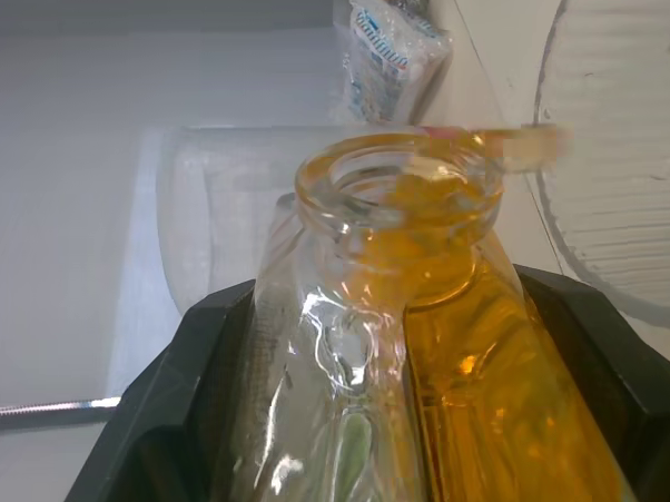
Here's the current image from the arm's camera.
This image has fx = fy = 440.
Checking: how far is point (650,490) from my camera right now? Use millimeters. Answer: 60
Depth to point (132,257), please. Use millimeters. Answer: 642
What's the distance from my viewpoint to point (189,229)? Use millimeters. Answer: 337
